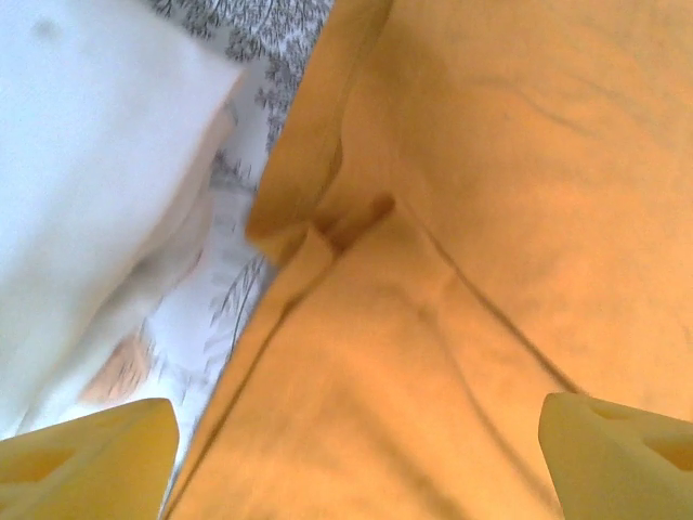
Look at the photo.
> whether pixel <498, 429> is farther from the viewer than pixel <575, 431>
yes
> What distance is the white cloth located at <99, 184> from the camera at? Round it.
approximately 4 inches
> which one closer to camera, pixel <641, 270> or pixel <136, 51>?
pixel <136, 51>
> Between pixel <571, 60> and pixel <122, 174>, what's closest to the camera?
pixel <122, 174>
> Depth to pixel <210, 172>, please. Round it.
approximately 6 inches
